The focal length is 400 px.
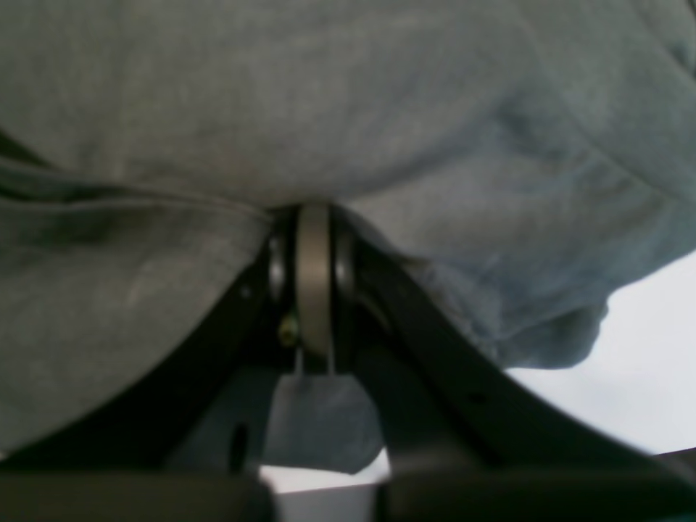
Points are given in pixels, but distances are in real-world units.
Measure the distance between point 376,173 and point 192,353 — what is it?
0.234ft

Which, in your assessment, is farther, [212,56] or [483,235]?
[483,235]

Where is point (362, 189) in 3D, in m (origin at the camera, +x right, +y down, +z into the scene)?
(0.004, -0.021, 0.115)

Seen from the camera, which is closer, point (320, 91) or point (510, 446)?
point (510, 446)

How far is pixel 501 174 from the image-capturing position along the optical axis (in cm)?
12.7

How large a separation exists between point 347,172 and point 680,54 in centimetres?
11.2

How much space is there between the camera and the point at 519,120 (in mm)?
120

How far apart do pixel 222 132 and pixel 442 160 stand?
63 mm

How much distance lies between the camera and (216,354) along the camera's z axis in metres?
0.066

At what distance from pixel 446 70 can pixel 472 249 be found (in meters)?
0.054

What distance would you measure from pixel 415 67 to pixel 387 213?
3.9 cm

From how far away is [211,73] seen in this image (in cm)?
9.3

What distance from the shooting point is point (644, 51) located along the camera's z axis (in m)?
0.124

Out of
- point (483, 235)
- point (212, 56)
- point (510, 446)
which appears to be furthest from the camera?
point (483, 235)

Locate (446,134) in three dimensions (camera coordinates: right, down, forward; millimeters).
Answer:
(27, -36, 114)

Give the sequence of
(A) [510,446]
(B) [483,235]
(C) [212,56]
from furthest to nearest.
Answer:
(B) [483,235], (C) [212,56], (A) [510,446]

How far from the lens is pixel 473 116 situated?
4.49 inches

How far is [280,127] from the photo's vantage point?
0.101m

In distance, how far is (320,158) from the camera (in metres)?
0.107

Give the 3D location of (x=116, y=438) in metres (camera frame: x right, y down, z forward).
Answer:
(-0.030, 0.023, 0.049)

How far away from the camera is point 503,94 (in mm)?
114

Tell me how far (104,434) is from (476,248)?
0.112 meters
